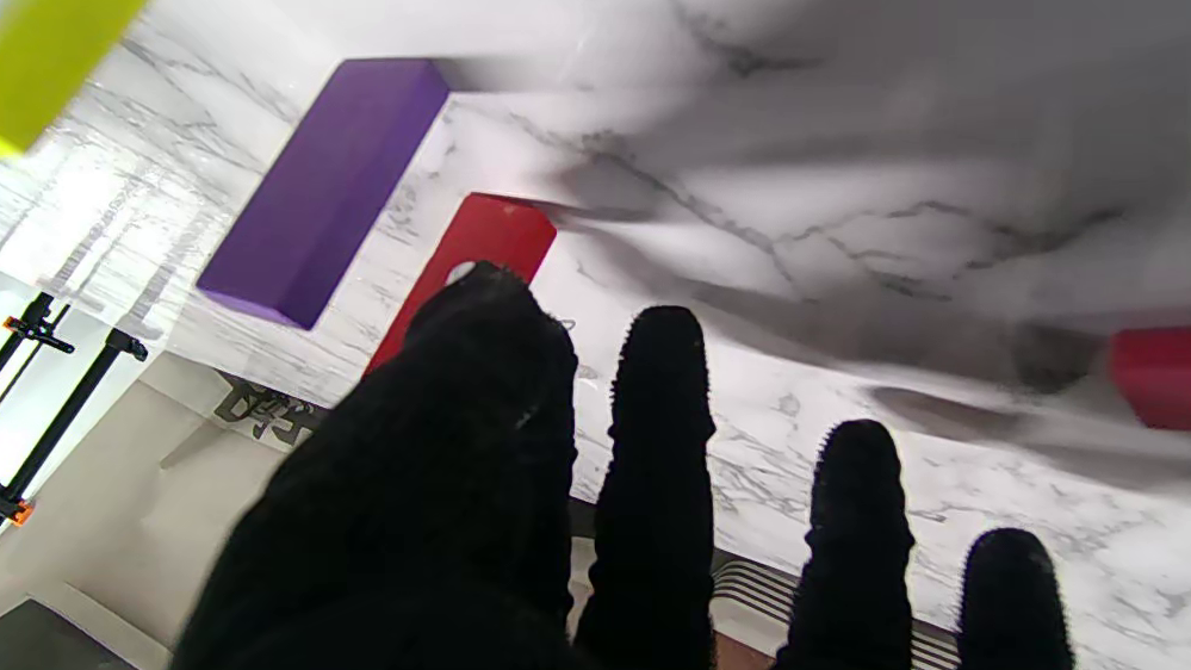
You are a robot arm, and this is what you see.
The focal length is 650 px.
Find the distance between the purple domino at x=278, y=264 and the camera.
That's 86 millimetres.
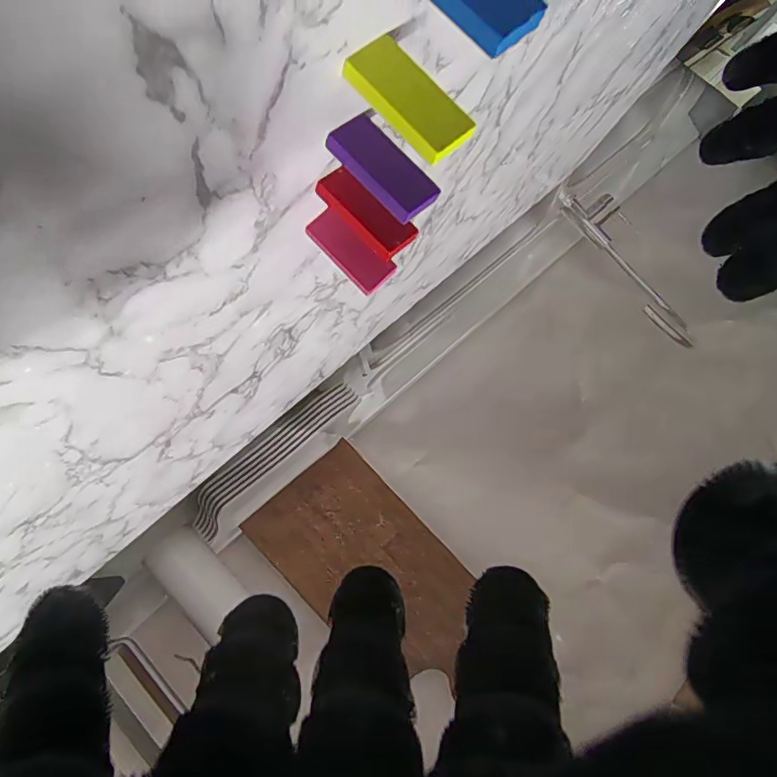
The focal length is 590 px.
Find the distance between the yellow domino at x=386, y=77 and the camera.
That's 191 millimetres.
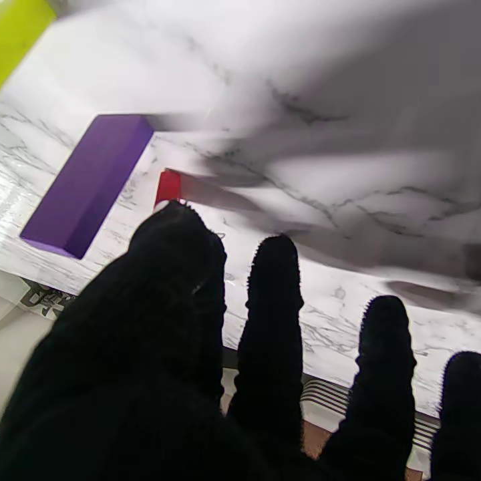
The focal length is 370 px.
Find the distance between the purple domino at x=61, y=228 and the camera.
That's 90 millimetres.
